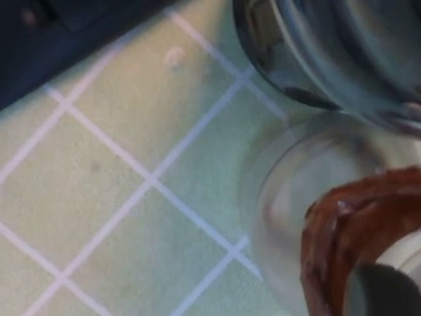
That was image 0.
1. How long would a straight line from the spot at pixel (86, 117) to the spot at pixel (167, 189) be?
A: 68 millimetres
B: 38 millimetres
B
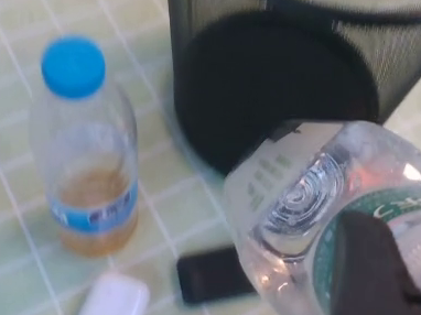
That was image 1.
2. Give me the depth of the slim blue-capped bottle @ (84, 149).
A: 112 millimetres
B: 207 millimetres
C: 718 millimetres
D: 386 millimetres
D
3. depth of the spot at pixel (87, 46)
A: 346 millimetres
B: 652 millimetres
A
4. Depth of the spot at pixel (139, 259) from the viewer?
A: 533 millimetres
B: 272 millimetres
A
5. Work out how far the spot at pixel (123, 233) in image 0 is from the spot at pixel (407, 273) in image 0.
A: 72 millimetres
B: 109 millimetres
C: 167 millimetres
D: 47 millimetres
C
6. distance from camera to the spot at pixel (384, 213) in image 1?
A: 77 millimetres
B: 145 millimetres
B
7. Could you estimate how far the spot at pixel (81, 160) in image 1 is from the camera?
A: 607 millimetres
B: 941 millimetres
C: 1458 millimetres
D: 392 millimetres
D
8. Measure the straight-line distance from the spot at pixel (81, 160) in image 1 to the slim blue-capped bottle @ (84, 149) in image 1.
9 millimetres
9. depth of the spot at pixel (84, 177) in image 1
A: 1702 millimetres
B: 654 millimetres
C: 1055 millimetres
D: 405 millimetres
D
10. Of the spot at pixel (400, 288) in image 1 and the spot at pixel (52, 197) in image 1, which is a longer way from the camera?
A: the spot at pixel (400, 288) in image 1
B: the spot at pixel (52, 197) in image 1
B
